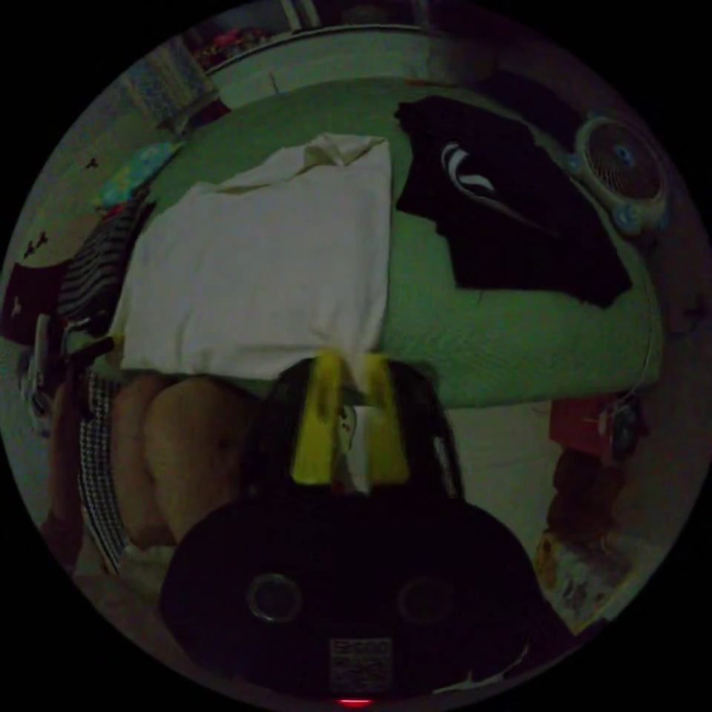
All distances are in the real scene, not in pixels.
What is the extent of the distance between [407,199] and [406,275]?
10.4cm

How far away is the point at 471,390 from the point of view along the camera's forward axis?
21.8 centimetres

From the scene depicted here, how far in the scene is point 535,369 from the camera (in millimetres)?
197

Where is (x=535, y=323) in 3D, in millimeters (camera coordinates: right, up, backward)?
(207, 44, -187)

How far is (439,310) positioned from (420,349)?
4.7 centimetres

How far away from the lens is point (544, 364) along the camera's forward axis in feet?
0.627

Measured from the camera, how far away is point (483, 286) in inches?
7.63

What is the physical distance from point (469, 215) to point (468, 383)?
0.190m

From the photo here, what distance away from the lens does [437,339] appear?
210 mm

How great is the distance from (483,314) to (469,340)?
3.4cm

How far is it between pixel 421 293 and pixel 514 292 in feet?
0.365

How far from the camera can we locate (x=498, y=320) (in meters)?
0.196

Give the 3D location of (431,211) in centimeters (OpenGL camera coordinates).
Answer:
(8.6, 17.4, -19.7)

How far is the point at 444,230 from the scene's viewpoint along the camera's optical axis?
0.196m

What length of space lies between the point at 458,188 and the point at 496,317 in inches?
5.89

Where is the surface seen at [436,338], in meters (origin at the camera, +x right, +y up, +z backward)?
(0.083, 0.024, -0.210)

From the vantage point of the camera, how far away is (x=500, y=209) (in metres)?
0.155

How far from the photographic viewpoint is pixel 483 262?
18.6cm
